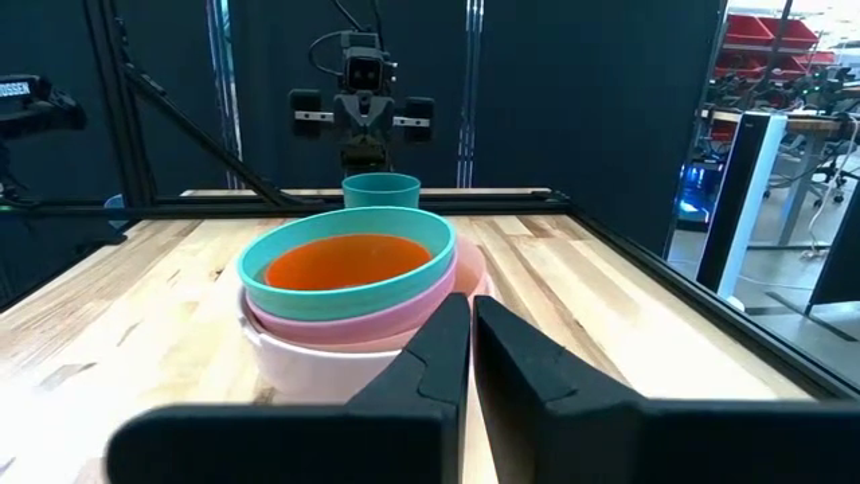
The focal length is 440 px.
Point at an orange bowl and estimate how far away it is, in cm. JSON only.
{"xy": [344, 261], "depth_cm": 36.6}
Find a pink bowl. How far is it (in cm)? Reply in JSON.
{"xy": [371, 327], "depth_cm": 24.6}
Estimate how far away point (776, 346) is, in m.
0.389
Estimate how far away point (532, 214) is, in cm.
79.7
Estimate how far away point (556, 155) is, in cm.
164.9
